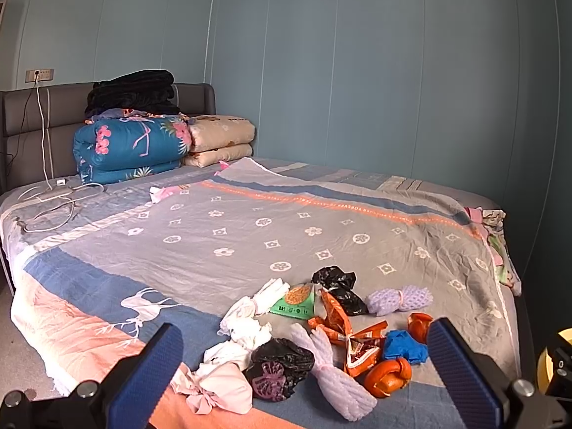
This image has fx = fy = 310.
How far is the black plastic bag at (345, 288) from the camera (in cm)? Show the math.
Actual span ≈ 11.4 cm
Edge pixels: (323, 267), (368, 310)
Apparent span = √((368 − 323)² + (310 − 267)²) = 62 px
Distance from the camera = focal length × actual span / apparent span = 310 × 11.4 / 62 = 57.0 cm
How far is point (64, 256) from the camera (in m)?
0.594
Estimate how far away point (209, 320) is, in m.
0.458
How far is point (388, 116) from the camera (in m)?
1.748
